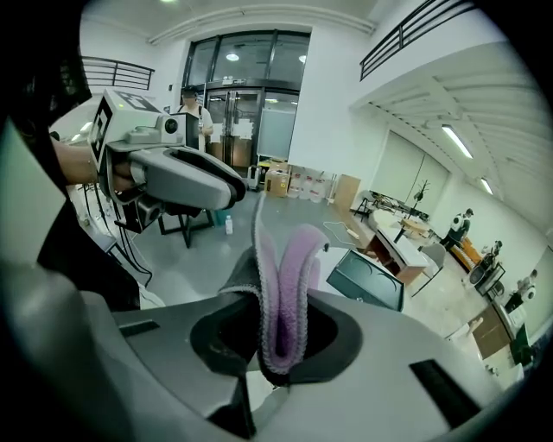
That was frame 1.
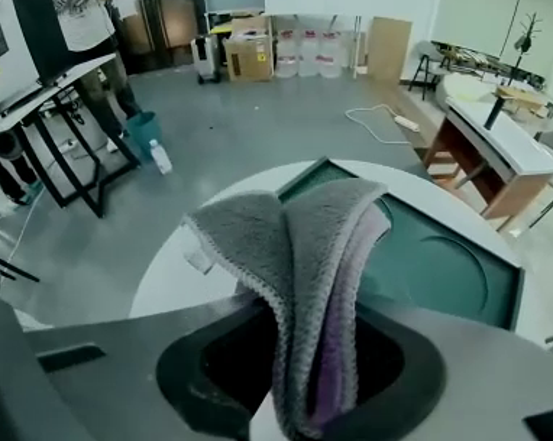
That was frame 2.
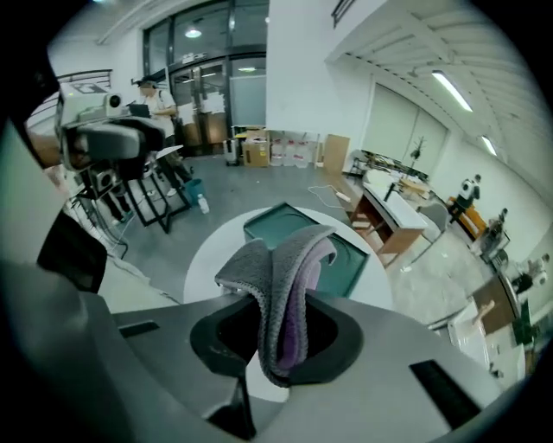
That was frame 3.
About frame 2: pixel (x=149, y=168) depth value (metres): 1.42
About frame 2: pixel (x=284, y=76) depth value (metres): 2.26
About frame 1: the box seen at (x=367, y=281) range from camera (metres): 0.35
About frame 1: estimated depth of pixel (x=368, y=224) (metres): 3.05
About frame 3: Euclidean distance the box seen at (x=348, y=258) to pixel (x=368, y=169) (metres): 3.58
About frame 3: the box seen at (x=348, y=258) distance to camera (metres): 0.24
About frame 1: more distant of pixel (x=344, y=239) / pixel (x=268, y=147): pixel (x=268, y=147)
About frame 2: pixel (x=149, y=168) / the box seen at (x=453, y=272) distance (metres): 1.68
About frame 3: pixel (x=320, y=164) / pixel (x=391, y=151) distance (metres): 2.26
